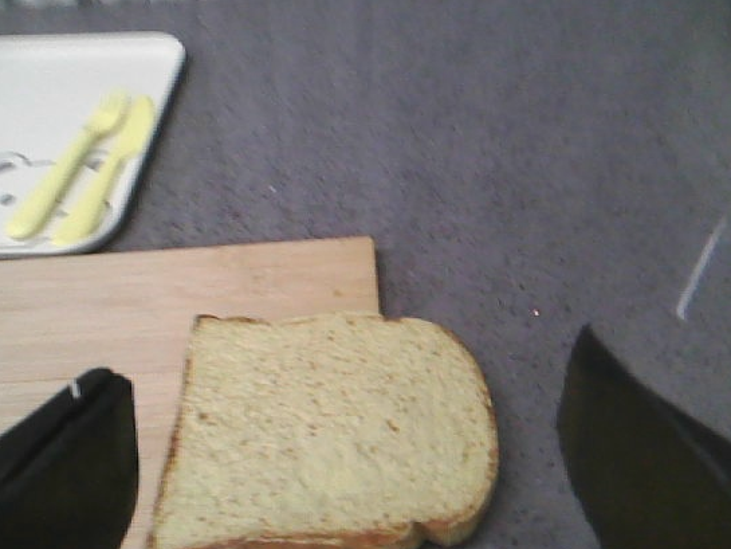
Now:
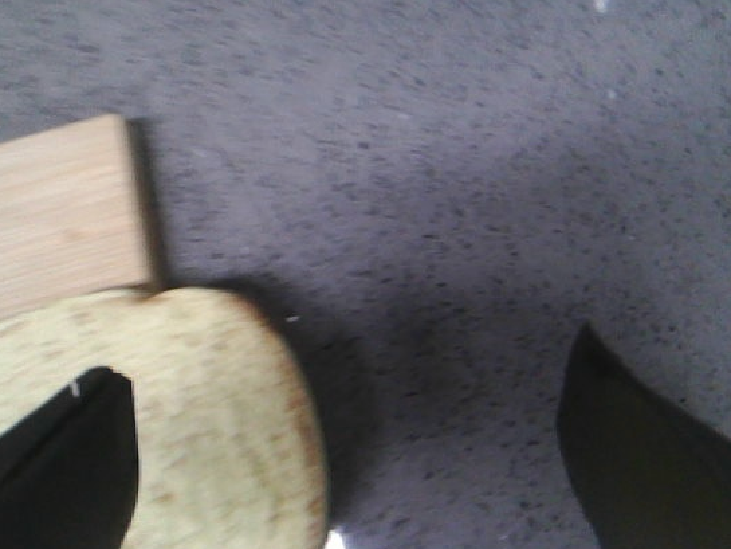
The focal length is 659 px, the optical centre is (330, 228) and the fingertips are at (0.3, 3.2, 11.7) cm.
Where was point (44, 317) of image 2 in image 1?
[328, 318]
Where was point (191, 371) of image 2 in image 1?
[417, 363]
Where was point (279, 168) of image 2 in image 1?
[460, 289]
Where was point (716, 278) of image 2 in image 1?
out of view
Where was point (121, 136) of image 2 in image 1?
[371, 248]
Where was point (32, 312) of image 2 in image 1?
[320, 314]
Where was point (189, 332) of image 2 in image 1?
[418, 341]
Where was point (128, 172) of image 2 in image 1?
[373, 267]
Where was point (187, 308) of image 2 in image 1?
[415, 328]
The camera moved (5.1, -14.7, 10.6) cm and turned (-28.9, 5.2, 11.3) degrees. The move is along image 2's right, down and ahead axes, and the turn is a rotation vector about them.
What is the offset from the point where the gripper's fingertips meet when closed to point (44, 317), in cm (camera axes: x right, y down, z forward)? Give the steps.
Match in image 1: (328, 318)
Lens distortion: small
With the camera's turn undone = (328, 318) rotated by (28.9, -5.2, -11.3) degrees = (249, -20)
Shift in y = -20 - 317 = -337 px
Pixels from centre = -20 - 228 = -248 px
Depth = (focal length * move down - pixels from centre * move ahead) / shift = (659 * (-14.7) - (-248) * 10.6) / (-337) = (-9687.3 - (-2628.8)) / (-337) = -7058.5 / (-337) = 20.9 cm
Right of the camera = (x - centre x) * depth / focal length = (44 - 330) * 20.9 / 659 = -9.1 cm
Down from the camera = (y - centre y) * depth / focal length = (317 - 228) * 20.9 / 659 = 2.8 cm
From the fingertips = (right, down, depth) - fingertips = (-9.1, 2.8, 20.9) - (0.3, 3.2, 11.7) = (-9.4, -0.4, 9.2) cm
Between the fingers? no
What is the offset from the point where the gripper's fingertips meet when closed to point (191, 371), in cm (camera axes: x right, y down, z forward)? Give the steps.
Match in image 1: (417, 363)
Lens distortion: small
With the camera's turn undone = (417, 363) rotated by (28.9, -5.2, -11.3) degrees = (349, 10)
Shift in y = 10 - 371 = -361 px
Pixels from centre = 10 - 228 = -218 px
Depth = (focal length * move down - pixels from centre * move ahead) / shift = (659 * (-14.7) - (-218) * 10.6) / (-361) = (-9687.3 - (-2310.8)) / (-361) = -7376.5 / (-361) = 20.4 cm
Right of the camera = (x - centre x) * depth / focal length = (191 - 330) * 20.4 / 659 = -4.3 cm
Down from the camera = (y - centre y) * depth / focal length = (371 - 228) * 20.4 / 659 = 4.4 cm
From the fingertips = (right, down, depth) - fingertips = (-4.3, 4.4, 20.4) - (0.3, 3.2, 11.7) = (-4.6, 1.2, 8.7) cm
Between the fingers? no
